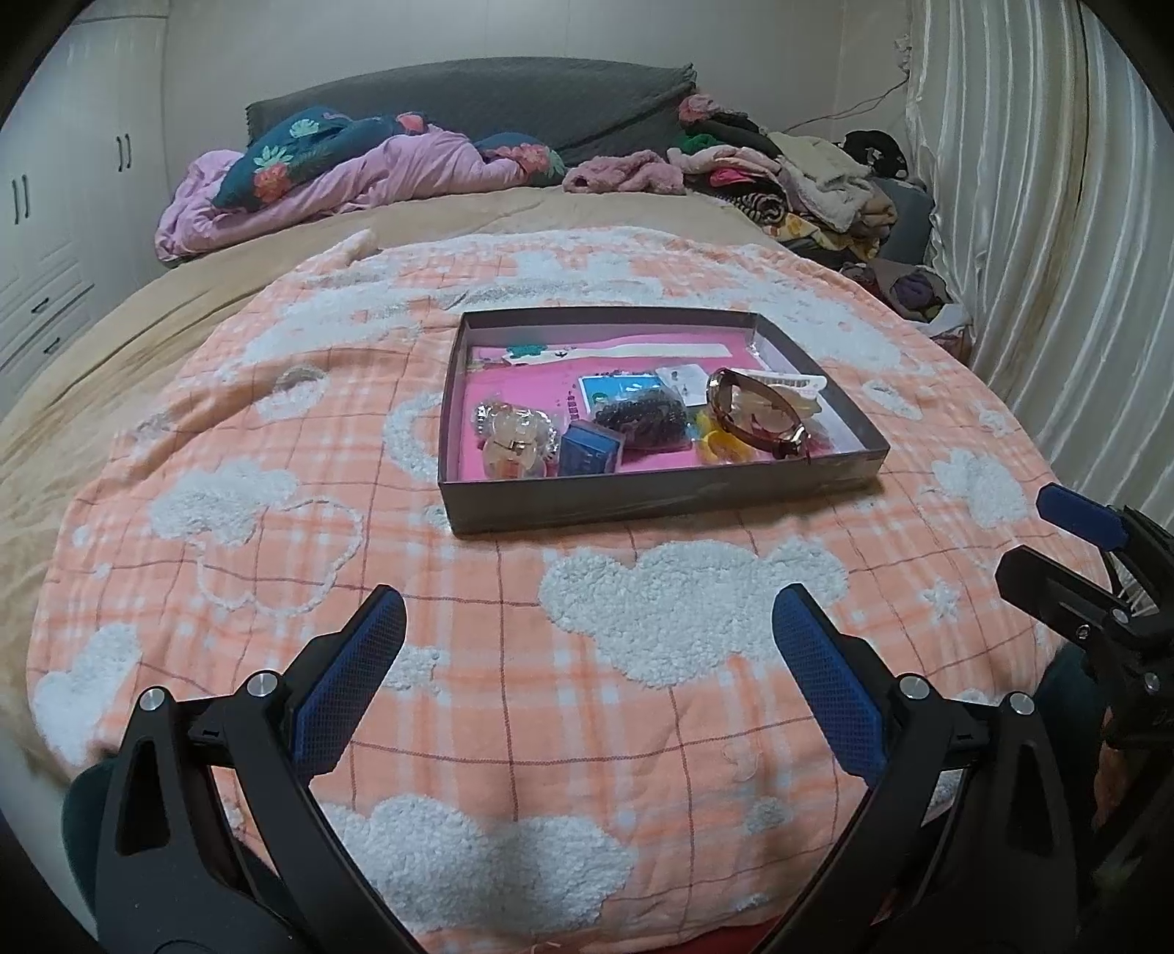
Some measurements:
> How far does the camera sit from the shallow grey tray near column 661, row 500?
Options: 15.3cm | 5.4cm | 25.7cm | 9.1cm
25.7cm
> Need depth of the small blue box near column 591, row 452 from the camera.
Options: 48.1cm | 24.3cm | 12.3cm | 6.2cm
24.3cm
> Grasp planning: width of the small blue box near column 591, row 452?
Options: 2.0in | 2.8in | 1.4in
1.4in
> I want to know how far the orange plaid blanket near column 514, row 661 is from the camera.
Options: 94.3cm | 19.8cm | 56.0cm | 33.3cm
19.8cm
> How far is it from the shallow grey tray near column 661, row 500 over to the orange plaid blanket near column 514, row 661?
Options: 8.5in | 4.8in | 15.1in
4.8in
